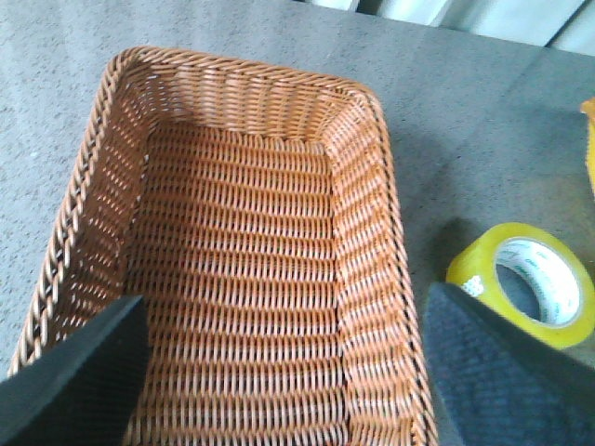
Please tell me the depth of the point at (509, 398) as seen from the camera. Answer in a sentence.
Answer: I'd estimate 73 mm.
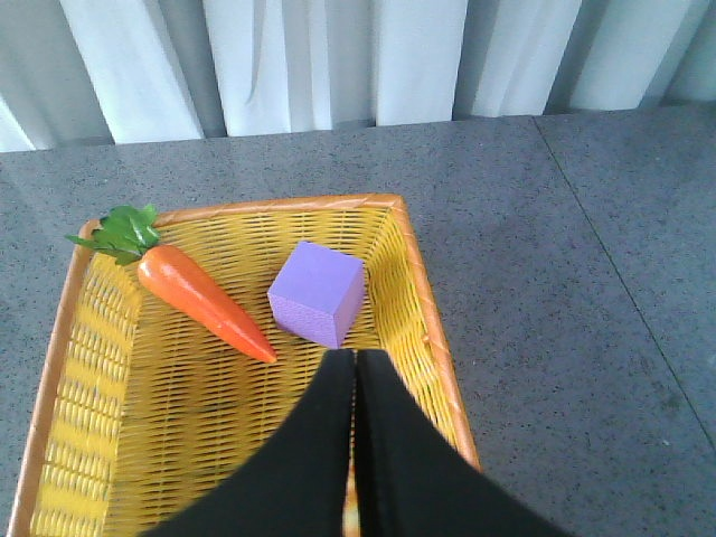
Please tell me the depth of the point at (220, 386) as seen from the camera. Answer in a sentence.
Answer: I'd estimate 452 mm.
